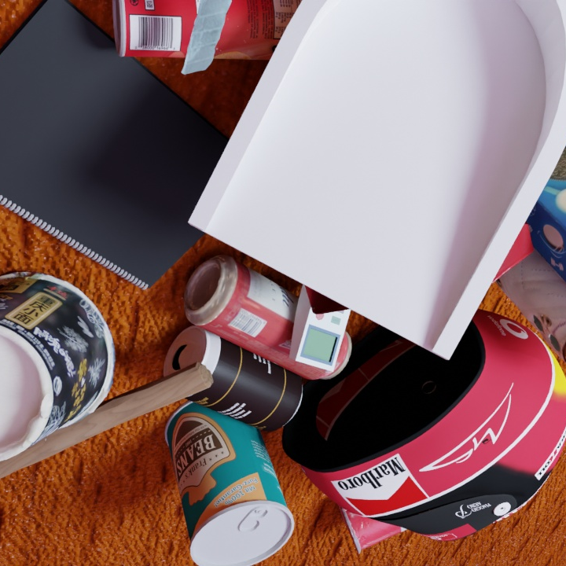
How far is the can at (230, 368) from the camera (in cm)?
69.9
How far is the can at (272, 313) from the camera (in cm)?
67.2
